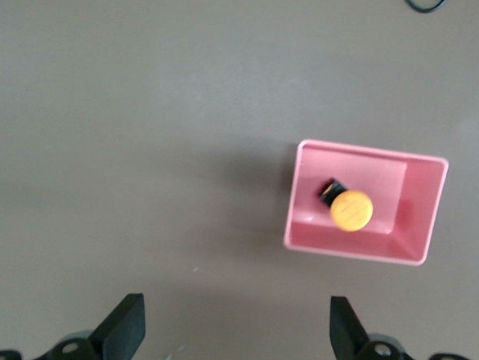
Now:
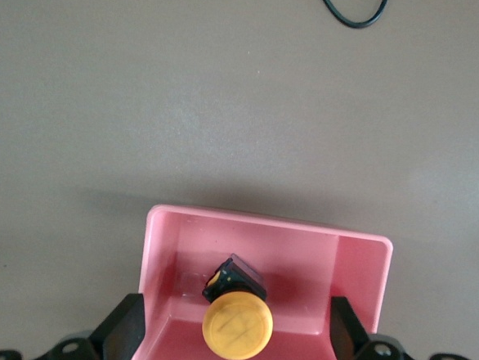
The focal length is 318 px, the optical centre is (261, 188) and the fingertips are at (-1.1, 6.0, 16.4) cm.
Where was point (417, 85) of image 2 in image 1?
[469, 54]
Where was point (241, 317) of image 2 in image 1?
[355, 204]
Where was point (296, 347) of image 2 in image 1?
[375, 239]
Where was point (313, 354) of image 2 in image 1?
[387, 243]
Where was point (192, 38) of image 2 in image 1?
[305, 27]
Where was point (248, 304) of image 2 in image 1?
[358, 197]
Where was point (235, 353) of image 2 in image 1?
[350, 225]
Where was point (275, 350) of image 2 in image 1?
[364, 239]
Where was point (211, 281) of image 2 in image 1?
[325, 191]
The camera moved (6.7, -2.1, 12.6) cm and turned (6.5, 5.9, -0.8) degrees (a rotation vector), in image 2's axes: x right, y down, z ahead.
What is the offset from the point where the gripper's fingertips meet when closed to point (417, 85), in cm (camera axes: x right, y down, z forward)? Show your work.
Same point in image 1: (469, 54)
Lens distortion: small, but the point shifts too little to triangulate reliably
Depth ≈ 25.5 cm
Right of the camera ≈ 12.7 cm
Down from the camera ≈ -8.4 cm
Offset = (right, down, depth) - fingertips = (12.7, -8.4, 25.5) - (-1.1, 6.0, 16.4) = (13.8, -14.4, 9.1) cm
Between the fingers? no
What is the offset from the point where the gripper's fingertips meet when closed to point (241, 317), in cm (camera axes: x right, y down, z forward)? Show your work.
Same point in image 1: (355, 204)
Lens distortion: small
Corrected for the turn = (355, 204) rotated by (-6.5, -5.9, 0.8) degrees = (321, 241)
Shift in x = 321 - 241 = 80 px
Pixels from centre = 321 - 261 = 60 px
Depth = (focal length * move right - pixels from centre * move ahead) / shift = (318 * 6.7 - 60 * 12.6) / 80 = (2130.6 - 756) / 80 = 1374.6 / 80 = 17.2 cm
Right of the camera = (x - centre x) * depth / focal length = (241 - 261) * 17.2 / 318 = -1.1 cm
Down from the camera = (y - centre y) * depth / focal length = (317 - 188) * 17.2 / 318 = 7.0 cm
Offset = (right, down, depth) - fingertips = (-1.1, 7.0, 17.2) - (-1.1, 6.0, 16.4) = (0.0, 1.0, 0.8) cm
Between the fingers? maybe
